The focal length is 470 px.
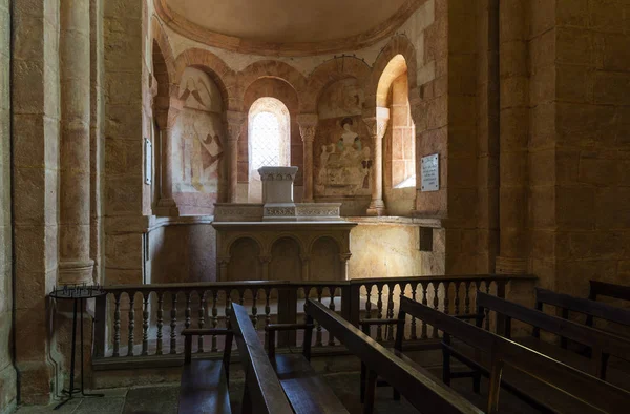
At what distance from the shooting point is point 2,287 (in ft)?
12.7

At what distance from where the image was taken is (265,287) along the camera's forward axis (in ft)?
15.1

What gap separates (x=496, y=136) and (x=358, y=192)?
4566mm

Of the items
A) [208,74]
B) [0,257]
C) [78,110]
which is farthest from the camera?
[208,74]

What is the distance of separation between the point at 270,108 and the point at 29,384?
8.30m

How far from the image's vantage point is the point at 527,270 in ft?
18.0

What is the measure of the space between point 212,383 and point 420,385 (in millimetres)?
1639

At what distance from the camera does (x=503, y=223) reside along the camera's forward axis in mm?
5641

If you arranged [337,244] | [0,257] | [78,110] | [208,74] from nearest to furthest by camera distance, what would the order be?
1. [0,257]
2. [78,110]
3. [337,244]
4. [208,74]

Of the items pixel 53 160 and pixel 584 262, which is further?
pixel 584 262

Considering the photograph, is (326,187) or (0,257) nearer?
(0,257)

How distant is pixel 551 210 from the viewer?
5.14 metres

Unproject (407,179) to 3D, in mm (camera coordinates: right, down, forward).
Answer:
(1875, -561, 9523)

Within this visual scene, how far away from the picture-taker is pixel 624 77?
5270 mm

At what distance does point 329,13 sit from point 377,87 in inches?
73.3

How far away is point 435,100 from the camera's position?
6.87m

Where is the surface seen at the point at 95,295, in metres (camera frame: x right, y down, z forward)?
(-1.87, 0.75, 4.02)

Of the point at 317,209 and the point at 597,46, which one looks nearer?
the point at 597,46

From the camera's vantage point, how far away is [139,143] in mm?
5375

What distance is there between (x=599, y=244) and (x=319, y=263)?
3897 millimetres

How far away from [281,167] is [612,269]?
483cm

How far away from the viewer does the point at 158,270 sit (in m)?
7.56

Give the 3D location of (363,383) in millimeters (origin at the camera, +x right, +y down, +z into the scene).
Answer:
(410, 1477, 3965)
